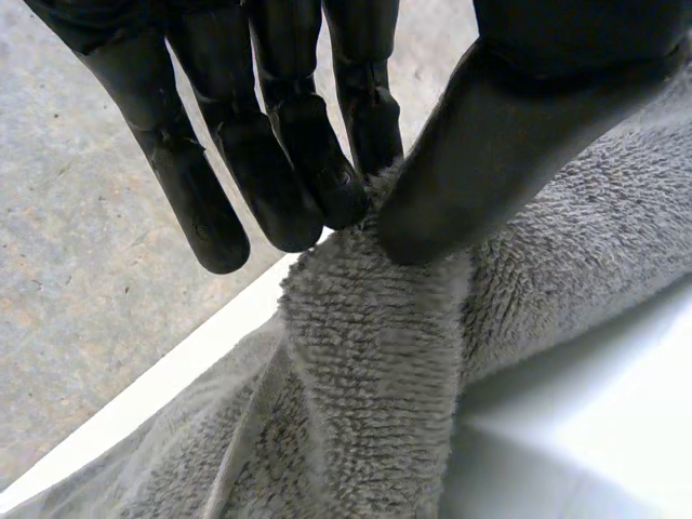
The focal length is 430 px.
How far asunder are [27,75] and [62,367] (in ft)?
1.161

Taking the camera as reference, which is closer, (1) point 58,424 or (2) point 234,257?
(2) point 234,257

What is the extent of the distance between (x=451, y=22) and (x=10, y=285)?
85.8 centimetres

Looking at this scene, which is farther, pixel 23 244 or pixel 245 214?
pixel 245 214

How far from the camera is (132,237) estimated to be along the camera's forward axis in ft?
1.823

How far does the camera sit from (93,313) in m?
0.533

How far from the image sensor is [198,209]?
118 mm

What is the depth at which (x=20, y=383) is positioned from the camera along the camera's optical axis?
49.5cm

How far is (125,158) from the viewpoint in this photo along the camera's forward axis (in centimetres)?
55.2

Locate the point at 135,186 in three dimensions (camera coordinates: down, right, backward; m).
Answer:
(-0.101, -0.279, -0.558)

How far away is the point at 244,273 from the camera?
2.063 feet

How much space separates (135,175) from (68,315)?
19.5cm

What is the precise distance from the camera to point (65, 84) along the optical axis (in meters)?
0.520

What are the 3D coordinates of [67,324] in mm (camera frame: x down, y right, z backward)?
(76, -345, -519)

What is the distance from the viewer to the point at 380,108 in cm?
14.4

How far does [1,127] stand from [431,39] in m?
0.705
